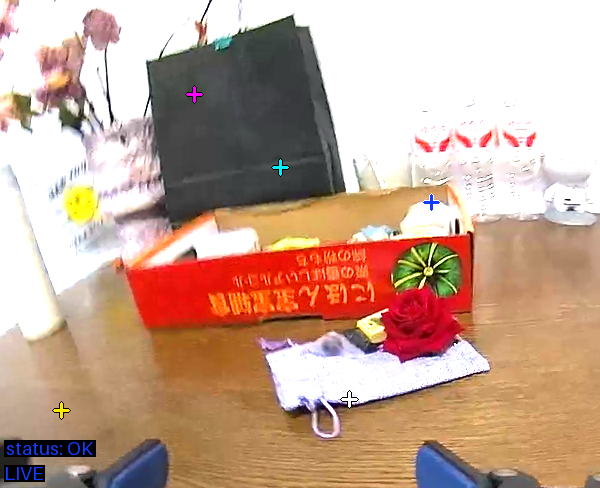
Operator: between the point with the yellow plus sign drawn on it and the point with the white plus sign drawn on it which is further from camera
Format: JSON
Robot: {"answer": "point with the yellow plus sign drawn on it"}
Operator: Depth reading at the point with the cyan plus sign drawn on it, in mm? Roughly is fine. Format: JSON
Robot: {"answer_mm": 614}
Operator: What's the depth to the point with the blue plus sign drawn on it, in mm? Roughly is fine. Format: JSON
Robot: {"answer_mm": 526}
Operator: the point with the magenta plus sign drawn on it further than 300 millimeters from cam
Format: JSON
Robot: {"answer": true}
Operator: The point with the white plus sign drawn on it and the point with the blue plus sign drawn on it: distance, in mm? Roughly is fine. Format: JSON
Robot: {"answer_mm": 321}
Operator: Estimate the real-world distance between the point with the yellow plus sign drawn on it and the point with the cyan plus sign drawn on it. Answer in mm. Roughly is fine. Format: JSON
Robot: {"answer_mm": 411}
